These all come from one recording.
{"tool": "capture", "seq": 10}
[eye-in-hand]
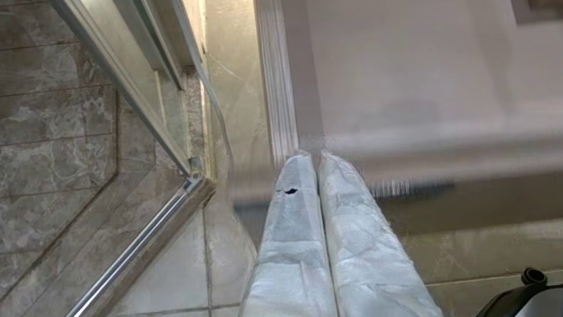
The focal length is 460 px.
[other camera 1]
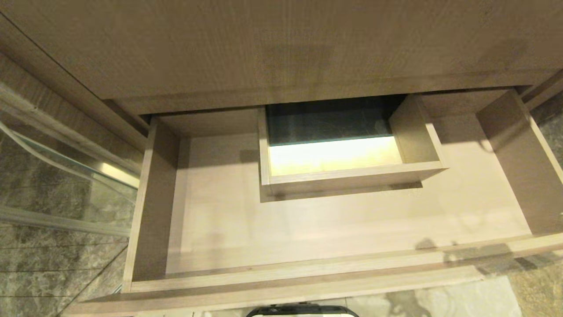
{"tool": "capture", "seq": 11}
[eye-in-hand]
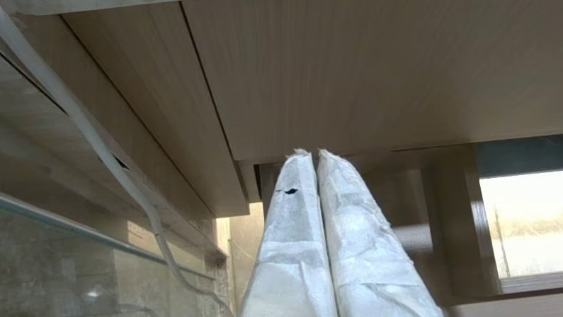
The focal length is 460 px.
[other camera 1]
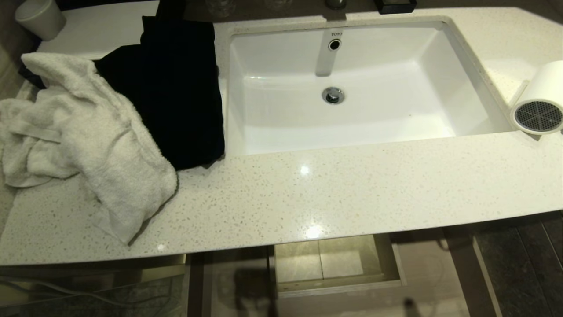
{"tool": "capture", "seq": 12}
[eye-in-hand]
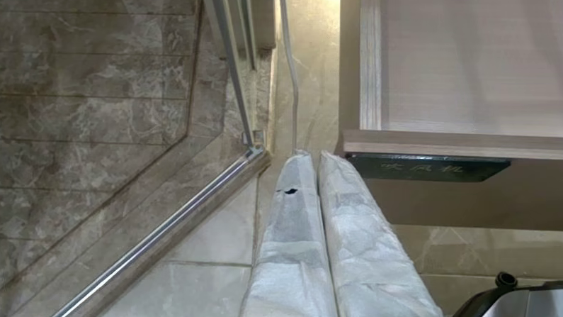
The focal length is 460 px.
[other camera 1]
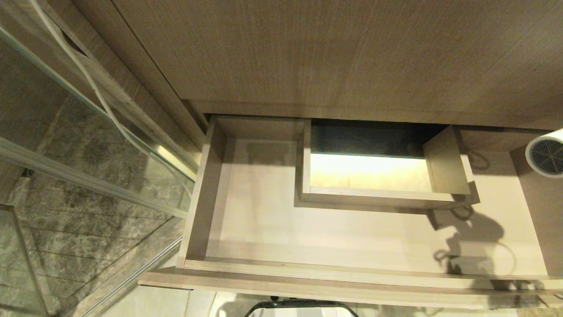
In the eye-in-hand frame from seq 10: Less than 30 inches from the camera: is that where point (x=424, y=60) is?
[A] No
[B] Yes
B

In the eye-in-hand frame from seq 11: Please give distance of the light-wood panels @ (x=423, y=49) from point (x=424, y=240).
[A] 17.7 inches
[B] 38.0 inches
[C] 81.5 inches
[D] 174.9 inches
A

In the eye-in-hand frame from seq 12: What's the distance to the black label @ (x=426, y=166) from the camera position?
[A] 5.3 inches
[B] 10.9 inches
B

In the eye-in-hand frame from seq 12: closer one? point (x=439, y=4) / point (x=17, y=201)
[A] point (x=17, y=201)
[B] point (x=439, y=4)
B

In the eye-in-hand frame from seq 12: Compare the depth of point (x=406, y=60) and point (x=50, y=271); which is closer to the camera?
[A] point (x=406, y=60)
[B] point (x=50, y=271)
A

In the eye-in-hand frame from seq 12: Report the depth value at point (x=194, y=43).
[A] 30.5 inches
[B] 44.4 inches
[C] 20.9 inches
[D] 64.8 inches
A

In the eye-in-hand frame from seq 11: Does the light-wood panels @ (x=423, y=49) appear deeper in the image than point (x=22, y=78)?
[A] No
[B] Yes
B

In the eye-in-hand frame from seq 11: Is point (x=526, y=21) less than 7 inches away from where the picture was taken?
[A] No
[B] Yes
A

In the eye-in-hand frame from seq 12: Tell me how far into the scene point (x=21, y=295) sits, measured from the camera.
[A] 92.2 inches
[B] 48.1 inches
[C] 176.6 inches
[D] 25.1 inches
D

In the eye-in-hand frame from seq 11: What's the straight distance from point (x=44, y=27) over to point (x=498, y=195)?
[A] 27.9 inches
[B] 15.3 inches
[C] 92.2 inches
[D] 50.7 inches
A

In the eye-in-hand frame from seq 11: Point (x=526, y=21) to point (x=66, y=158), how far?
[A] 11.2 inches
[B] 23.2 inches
A

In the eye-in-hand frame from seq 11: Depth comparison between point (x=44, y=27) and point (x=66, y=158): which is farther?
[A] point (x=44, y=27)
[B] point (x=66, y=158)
B

